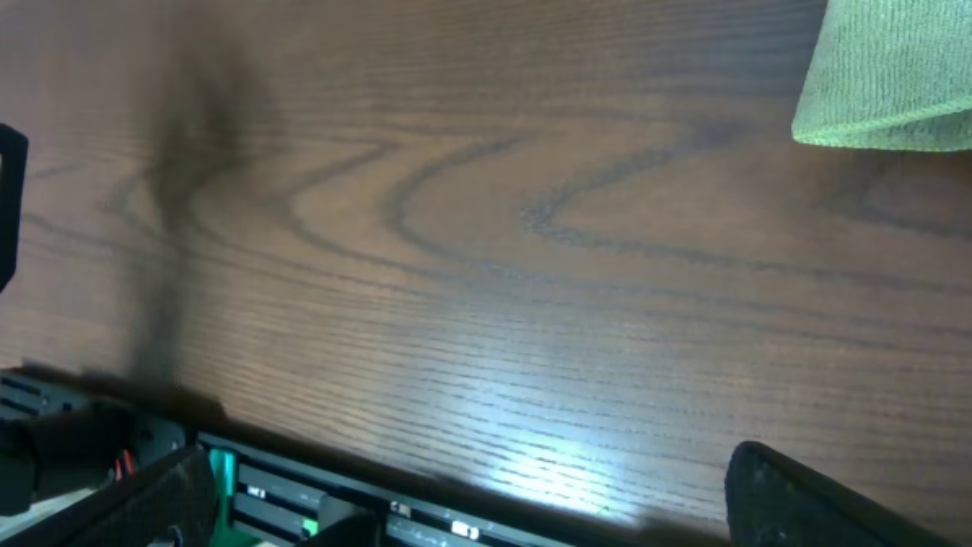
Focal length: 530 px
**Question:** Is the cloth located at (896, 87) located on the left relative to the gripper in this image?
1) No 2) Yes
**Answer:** 1

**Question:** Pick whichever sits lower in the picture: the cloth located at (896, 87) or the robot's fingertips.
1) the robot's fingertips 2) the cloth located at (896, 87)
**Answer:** 1

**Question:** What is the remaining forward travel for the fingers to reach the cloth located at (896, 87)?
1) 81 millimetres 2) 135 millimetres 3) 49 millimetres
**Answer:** 2

